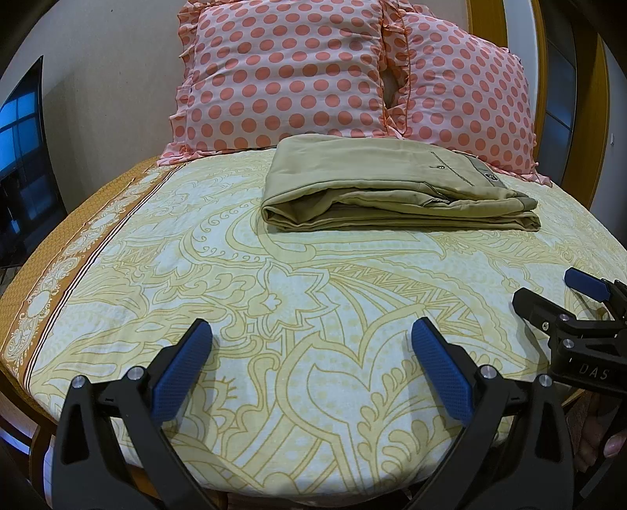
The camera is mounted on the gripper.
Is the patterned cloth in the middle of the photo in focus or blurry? In focus
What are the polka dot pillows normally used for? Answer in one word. Sleeping
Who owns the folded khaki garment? The photo doesn't show who owns it, so I can't tell.
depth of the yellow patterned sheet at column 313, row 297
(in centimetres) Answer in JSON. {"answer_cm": 13.7}
